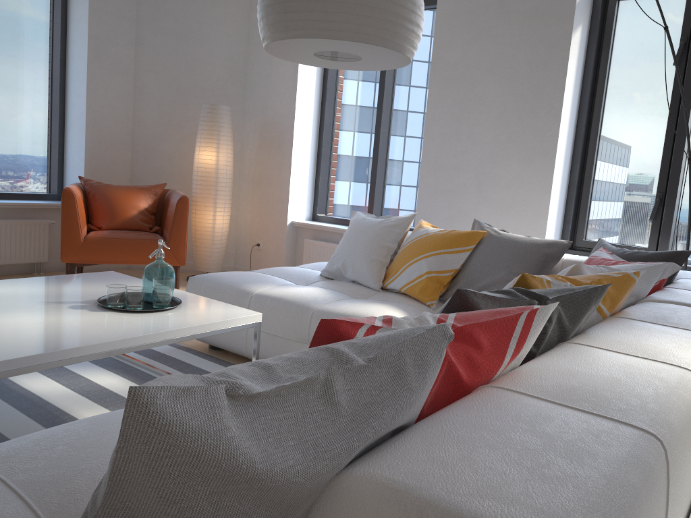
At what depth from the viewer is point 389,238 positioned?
3.38 metres

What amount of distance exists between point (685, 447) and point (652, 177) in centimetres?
349

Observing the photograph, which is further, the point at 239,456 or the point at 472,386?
the point at 472,386

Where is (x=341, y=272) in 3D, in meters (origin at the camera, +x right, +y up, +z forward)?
(-0.03, -0.08, 3.50)

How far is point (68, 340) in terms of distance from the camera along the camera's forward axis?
189 cm

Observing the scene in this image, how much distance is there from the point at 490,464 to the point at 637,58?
4.10 meters

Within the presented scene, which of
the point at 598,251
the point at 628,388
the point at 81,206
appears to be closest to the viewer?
the point at 628,388

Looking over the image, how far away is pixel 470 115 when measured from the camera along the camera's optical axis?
4.24 m

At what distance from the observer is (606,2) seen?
4.07 metres

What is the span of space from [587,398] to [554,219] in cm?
334

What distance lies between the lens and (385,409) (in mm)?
714

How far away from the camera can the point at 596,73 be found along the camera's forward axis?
4.13 m

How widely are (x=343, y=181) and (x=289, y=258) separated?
868 millimetres

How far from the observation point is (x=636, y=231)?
406 cm

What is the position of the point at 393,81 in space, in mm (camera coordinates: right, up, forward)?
(414, 1520, 5135)

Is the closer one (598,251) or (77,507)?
(77,507)

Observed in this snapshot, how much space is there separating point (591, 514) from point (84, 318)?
77.3 inches

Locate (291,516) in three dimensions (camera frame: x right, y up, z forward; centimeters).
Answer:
(-6, -27, 63)

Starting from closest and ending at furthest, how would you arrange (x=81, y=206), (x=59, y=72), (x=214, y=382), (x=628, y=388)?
(x=214, y=382) < (x=628, y=388) < (x=81, y=206) < (x=59, y=72)

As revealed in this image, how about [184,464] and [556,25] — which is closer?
[184,464]

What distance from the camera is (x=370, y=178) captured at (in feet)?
17.0

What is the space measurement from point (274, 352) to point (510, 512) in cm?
244

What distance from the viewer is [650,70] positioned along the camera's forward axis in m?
3.95
